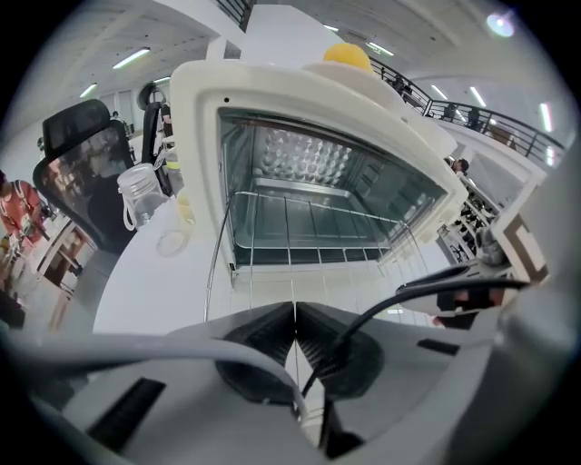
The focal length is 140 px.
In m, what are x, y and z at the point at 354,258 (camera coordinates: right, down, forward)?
(0.145, 0.057, 0.298)

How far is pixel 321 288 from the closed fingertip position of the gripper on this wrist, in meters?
0.156

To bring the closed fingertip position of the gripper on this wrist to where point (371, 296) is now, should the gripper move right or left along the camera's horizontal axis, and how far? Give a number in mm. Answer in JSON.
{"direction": "right", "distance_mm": 169}

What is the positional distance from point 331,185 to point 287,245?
0.953 ft

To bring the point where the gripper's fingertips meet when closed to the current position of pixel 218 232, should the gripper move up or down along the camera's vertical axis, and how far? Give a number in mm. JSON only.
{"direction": "up", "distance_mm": 55}

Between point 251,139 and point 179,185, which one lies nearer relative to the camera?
point 179,185

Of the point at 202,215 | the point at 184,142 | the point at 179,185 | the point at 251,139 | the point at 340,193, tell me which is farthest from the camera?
the point at 340,193

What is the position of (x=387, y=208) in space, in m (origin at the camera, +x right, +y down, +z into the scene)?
(0.221, -0.059, 0.278)

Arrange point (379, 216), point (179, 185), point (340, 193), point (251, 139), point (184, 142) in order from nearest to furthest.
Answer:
point (184, 142) < point (179, 185) < point (251, 139) < point (379, 216) < point (340, 193)

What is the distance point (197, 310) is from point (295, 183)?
34.5 centimetres

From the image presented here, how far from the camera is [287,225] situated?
9.95 inches

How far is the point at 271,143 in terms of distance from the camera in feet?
0.944

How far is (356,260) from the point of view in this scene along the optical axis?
297 mm

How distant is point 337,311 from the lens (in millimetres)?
82

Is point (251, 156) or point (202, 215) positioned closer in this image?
point (202, 215)

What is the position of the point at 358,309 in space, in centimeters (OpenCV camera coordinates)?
(13.3, 15.2, 23.9)

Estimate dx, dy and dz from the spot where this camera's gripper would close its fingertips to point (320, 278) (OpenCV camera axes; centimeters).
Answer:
(4.9, 3.4, 14.7)

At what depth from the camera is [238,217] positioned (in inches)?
8.31

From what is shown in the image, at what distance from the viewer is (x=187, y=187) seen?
88 mm

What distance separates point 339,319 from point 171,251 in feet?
1.068

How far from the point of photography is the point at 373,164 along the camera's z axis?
30.8 cm

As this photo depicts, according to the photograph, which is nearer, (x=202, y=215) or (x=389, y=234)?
(x=202, y=215)

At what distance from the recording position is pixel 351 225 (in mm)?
303

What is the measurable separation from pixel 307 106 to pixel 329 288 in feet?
0.886

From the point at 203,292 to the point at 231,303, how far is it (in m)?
0.053

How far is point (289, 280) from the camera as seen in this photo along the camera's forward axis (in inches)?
9.45

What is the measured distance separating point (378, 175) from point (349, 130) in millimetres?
293
